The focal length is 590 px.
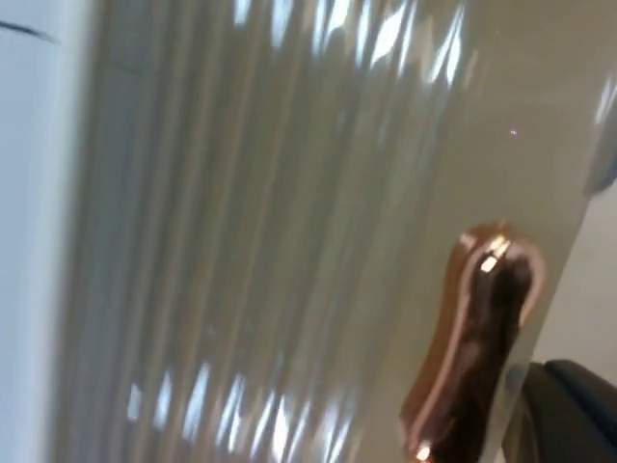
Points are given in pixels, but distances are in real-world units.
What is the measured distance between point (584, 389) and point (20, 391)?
372mm

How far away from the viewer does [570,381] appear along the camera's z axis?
0.106 metres

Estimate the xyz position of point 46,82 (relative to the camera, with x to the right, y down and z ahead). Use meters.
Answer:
(-0.147, -0.089, 0.331)

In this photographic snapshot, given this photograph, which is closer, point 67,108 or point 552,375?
point 552,375

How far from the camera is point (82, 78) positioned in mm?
343

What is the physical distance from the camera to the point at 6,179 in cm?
33.5

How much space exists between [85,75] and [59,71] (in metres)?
0.015

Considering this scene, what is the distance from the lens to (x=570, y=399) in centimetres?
10.0

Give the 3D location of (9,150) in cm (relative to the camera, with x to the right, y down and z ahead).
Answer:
(-16.8, -5.1, 33.1)

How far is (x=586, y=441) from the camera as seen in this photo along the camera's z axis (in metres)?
0.087

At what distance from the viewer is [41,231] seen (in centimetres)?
35.6

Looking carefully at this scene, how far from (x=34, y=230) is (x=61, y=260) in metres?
0.026

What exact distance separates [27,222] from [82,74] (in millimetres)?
92

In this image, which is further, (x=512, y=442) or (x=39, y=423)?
(x=39, y=423)

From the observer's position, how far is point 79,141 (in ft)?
1.157

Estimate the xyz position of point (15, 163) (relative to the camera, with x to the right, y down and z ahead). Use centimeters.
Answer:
(-16.6, -4.4, 33.5)

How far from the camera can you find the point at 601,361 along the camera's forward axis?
295 millimetres

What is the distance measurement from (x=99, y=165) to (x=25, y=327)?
4.38 inches

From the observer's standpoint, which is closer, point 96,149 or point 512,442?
point 512,442

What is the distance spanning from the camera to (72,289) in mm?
376

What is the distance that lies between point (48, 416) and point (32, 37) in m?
0.238
